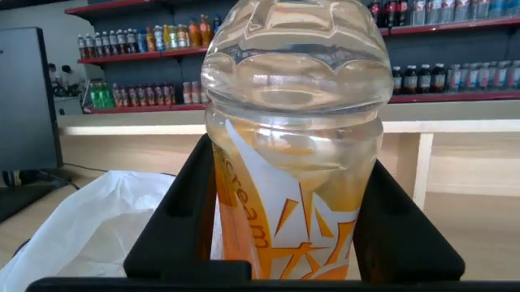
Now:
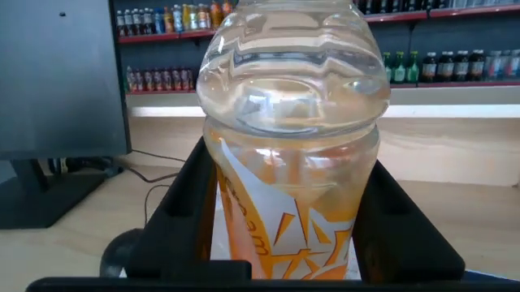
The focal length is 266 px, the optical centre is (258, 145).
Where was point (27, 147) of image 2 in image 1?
out of view
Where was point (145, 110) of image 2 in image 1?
[75, 129]
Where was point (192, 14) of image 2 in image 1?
[172, 34]
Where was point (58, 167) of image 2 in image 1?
[11, 180]
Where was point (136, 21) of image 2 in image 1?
[121, 41]
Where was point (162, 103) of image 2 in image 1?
[90, 123]
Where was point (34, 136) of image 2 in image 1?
out of view
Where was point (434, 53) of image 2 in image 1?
[398, 67]
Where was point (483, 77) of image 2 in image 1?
[446, 89]
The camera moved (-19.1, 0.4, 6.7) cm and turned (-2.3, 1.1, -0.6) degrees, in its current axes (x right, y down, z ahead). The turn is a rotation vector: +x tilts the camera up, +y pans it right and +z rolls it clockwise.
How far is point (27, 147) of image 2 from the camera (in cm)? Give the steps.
Same point in image 1: out of view, so can't triangulate
Estimated depth ~ 47.4 cm
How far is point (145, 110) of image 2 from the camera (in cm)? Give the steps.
Same point in image 1: (75, 129)
Lens distortion: small
Corrected for the turn = (75, 129) rotated by (2.3, -1.1, 0.6) degrees = (67, 116)
Parallax in x = 67 - 145 = -78 px
Pixels from centre = 67 - 258 = -191 px
Depth = (focal length * move right - pixels from centre * move ahead) / parallax = (266 * (-19.1) - (-191) * 6.7) / (-78) = (-5080.6 - (-1279.7)) / (-78) = -3800.9 / (-78) = 48.7 cm
